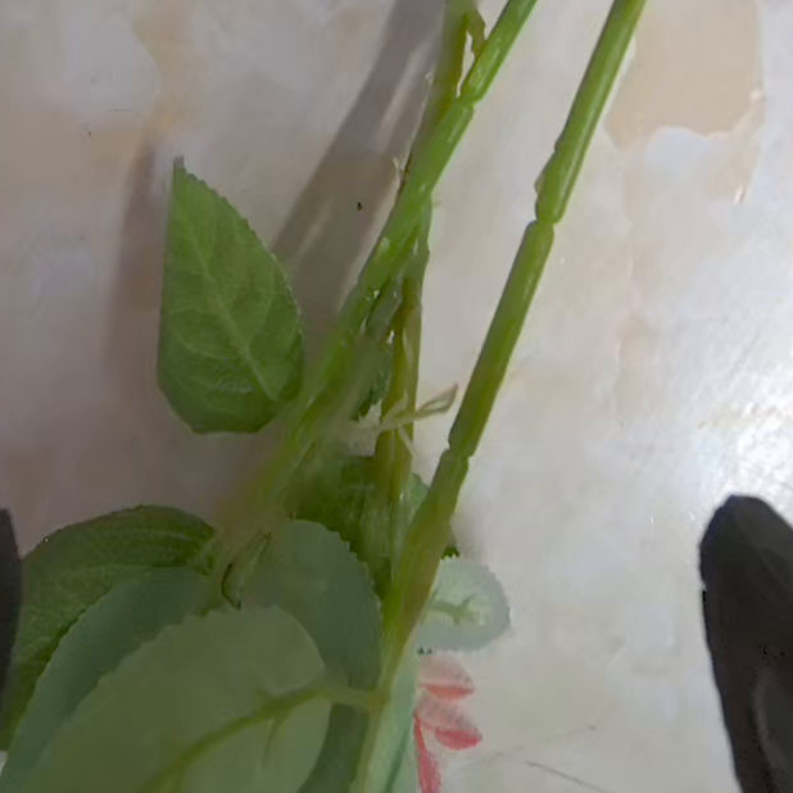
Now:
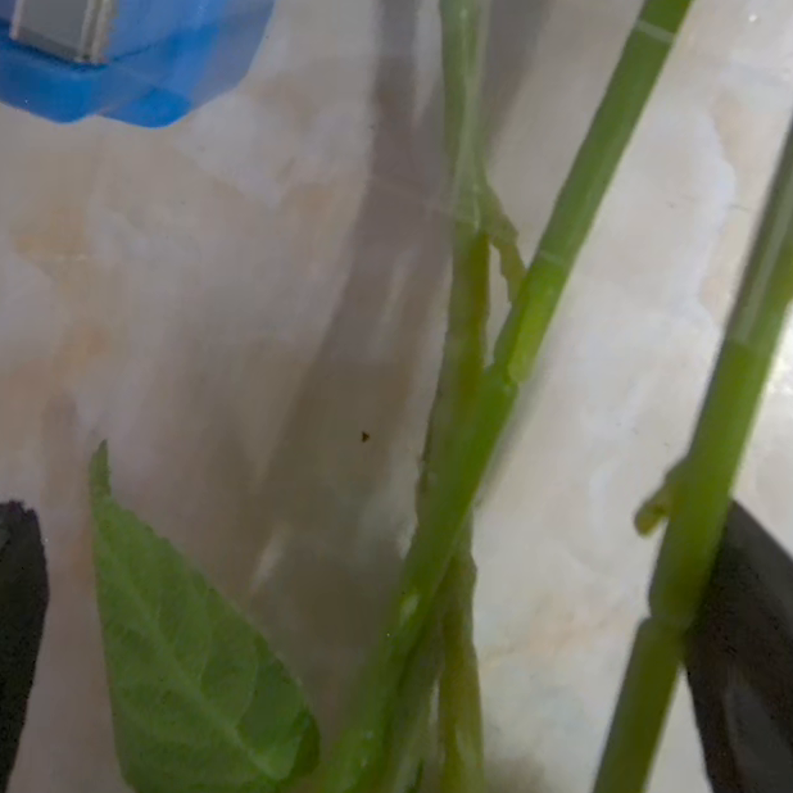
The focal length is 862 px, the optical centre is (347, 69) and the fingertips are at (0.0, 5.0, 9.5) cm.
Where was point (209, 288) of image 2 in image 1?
[266, 81]
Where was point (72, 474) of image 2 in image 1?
[144, 209]
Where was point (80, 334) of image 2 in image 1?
[167, 105]
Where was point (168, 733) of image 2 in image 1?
[200, 348]
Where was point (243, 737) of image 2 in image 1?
[252, 354]
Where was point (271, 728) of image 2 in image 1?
[273, 348]
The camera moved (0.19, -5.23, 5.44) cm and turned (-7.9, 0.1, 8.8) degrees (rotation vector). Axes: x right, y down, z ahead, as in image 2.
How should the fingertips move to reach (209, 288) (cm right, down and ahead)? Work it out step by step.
Same point in image 1: (266, 81)
Lens distortion: small
Without the rotation = (266, 81) rotated by (7.9, -0.1, -8.8) degrees = (258, -25)
Disparity in y = -25 - 288 = -313 px
Pixels from centre = -25 - 69 = -94 px
Depth = (focal length * move down - pixels from centre * move ahead) / disparity = (862 * (-5.23) - (-94) * 5.44) / (-313) = (-4508.26 - (-511.36)) / (-313) = -3996.9 / (-313) = 12.8 cm
Right of the camera ~ -2.1 cm
Down from the camera ~ 3.0 cm
Offset = (right, down, depth) - fingertips = (-2.1, 3.0, 12.8) - (0.0, 5.0, 9.5) = (-2.1, -2.0, 3.3) cm
Would closing now pinch that exact spot? no
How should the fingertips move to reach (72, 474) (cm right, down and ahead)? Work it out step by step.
Same point in image 1: (144, 209)
Lens distortion: small
Without the rotation = (144, 209) rotated by (7.9, -0.1, -8.8) degrees = (160, 118)
Disparity in y = 118 - 474 = -356 px
Pixels from centre = 118 - 69 = 49 px
Depth = (focal length * move down - pixels from centre * move ahead) / disparity = (862 * (-5.23) - 49 * 5.44) / (-356) = (-4508.26 - 266.56) / (-356) = -4774.82 / (-356) = 13.4 cm
Right of the camera ~ -4.3 cm
Down from the camera ~ 5.9 cm
Offset = (right, down, depth) - fingertips = (-4.3, 5.9, 13.4) - (0.0, 5.0, 9.5) = (-4.3, 0.9, 3.9) cm
Would closing now pinch that exact spot? no
